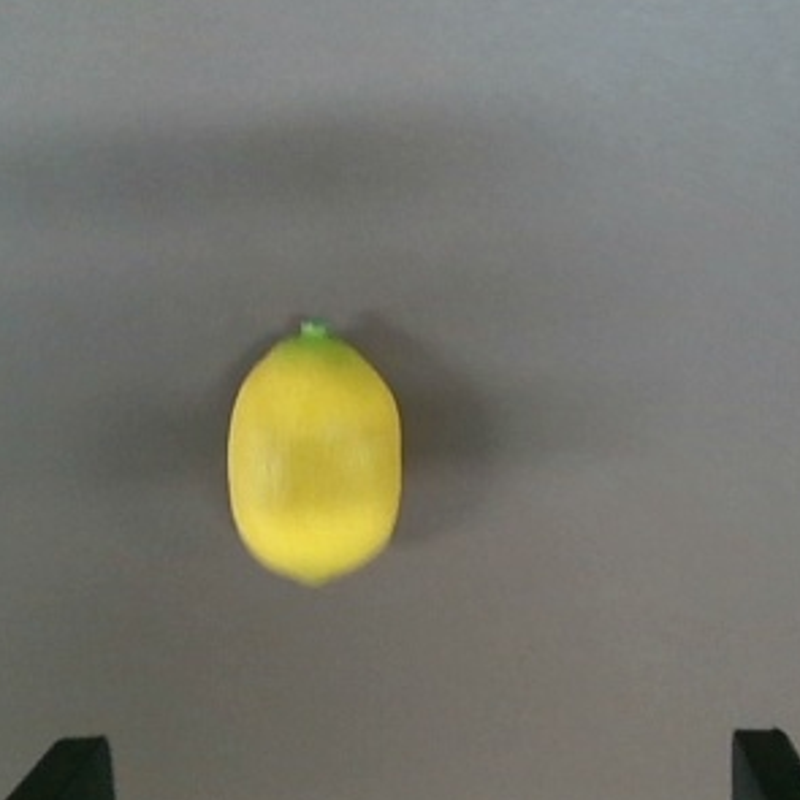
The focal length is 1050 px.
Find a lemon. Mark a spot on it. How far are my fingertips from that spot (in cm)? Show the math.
Where the fingertips would meet: at (425, 747), depth: about 16.4 cm
Lemon: at (315, 443), depth: about 35.6 cm
Ahead = object depth - fingertip depth = 35.6 - 16.4 = 19.2 cm
Right of the fingertips: about -5.0 cm
Down from the fingertips: about -3.3 cm
Straight-line distance = sqrt(ahead^2 + right^2 + down^2) = sqrt(19.2^2 + (-5.0)^2 + (-3.3)^2) = 20.1 cm
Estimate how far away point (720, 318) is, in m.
0.39
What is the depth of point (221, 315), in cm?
39.2
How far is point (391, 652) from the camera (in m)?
0.43
